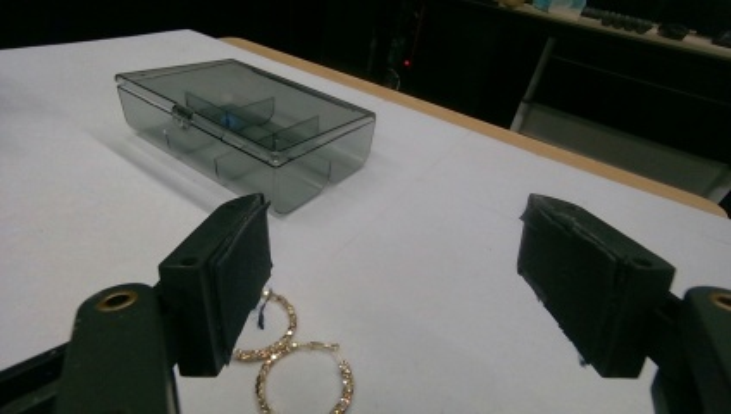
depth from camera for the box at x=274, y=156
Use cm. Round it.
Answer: 24 cm
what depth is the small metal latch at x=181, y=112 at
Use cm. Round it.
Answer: 27 cm
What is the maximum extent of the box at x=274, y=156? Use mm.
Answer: 204 mm
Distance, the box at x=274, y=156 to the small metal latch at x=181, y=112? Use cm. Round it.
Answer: 9 cm
